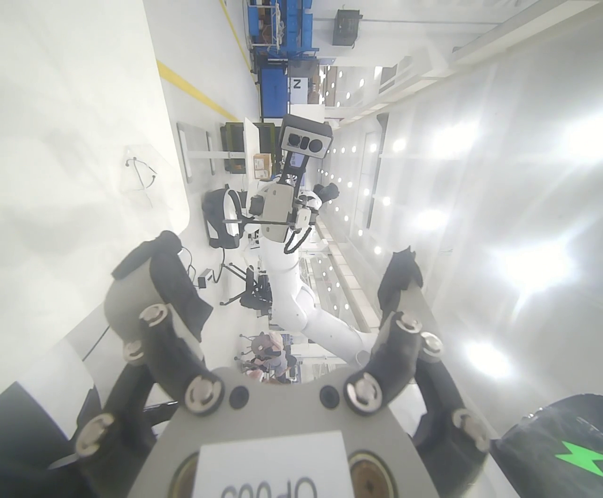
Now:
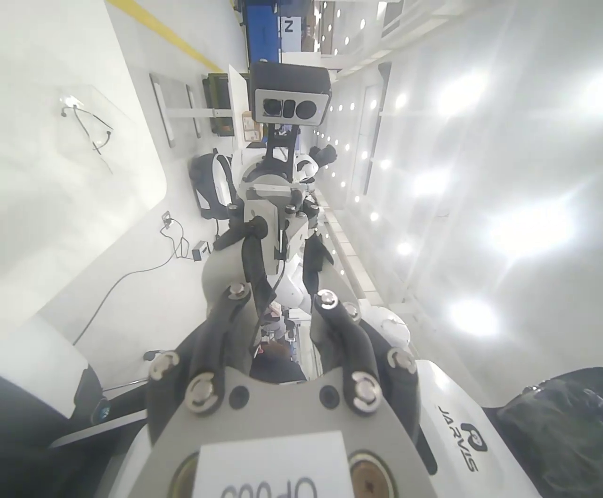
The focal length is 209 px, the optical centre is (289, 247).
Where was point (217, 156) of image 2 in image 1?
[229, 191]
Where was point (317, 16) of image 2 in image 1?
[322, 76]
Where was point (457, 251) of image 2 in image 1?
[464, 286]
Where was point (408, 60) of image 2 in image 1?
[403, 111]
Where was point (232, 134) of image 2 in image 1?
[243, 172]
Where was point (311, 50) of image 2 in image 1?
[316, 102]
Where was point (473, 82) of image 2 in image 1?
[464, 131]
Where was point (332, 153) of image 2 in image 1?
[335, 190]
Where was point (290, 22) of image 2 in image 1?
[298, 81]
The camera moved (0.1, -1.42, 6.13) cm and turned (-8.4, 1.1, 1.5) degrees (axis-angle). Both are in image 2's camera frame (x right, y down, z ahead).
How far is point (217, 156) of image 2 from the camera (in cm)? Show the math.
Match in image 1: (229, 191)
Lens distortion: small
Corrected for the turn = (229, 191) rotated by (8.4, -1.1, -1.5) degrees = (219, 158)
Shift in x = 219 - 217 = 2 px, too small to triangulate
Depth by eye ~ 224.8 cm
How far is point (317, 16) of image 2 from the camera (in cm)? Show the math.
Match in image 1: (322, 76)
Lens distortion: small
Corrected for the turn = (322, 76) rotated by (8.4, -1.1, -1.5) degrees = (317, 17)
Shift in y = 17 - 16 = 1 px, too small to triangulate
Depth by eye ~ 582.0 cm
